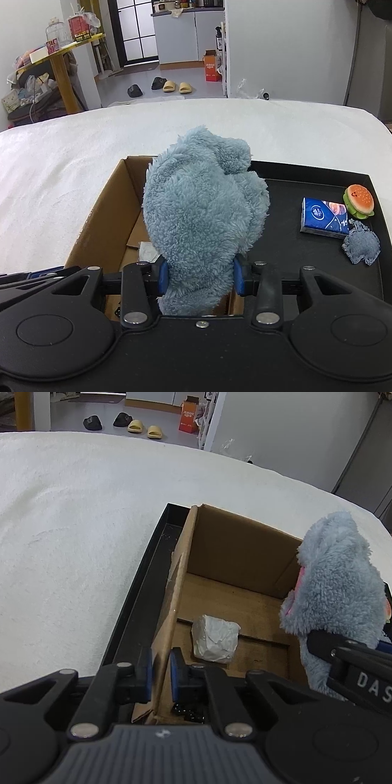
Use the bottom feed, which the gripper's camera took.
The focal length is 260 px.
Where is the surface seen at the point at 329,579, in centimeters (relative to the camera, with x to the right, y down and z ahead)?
(8.3, -0.5, 14.6)

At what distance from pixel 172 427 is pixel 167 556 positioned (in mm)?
1961

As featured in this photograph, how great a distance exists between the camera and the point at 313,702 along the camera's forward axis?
70 millimetres

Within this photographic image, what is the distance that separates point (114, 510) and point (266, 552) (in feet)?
0.78

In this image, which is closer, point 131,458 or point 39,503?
point 39,503

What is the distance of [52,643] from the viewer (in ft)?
0.75

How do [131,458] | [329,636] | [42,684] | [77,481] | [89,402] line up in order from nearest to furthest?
1. [42,684]
2. [329,636]
3. [77,481]
4. [131,458]
5. [89,402]

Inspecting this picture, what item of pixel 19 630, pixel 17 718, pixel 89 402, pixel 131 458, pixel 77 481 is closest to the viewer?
pixel 17 718

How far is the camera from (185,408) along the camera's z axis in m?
1.69

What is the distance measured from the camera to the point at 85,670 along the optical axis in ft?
0.73

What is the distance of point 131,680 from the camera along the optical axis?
0.313ft

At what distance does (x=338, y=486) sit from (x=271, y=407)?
0.71 meters

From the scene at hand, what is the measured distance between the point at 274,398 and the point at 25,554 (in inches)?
59.20

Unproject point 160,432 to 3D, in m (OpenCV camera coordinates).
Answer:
(-0.217, -1.103, 1.624)

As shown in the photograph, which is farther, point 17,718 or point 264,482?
point 264,482

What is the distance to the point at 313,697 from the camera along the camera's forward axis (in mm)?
75

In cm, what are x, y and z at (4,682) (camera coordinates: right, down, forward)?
(-17.8, 9.1, 18.8)

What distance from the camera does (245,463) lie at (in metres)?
0.61

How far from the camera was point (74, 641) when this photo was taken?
0.24m

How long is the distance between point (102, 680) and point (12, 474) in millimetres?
510

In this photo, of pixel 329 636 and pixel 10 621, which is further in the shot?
pixel 10 621

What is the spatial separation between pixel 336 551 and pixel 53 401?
305.4 centimetres

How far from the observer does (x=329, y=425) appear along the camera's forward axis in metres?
1.21
